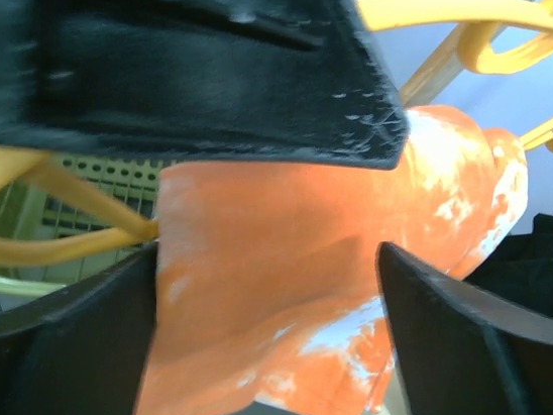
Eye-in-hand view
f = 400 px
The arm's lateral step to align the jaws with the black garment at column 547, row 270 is 19.5 centimeters to the right.
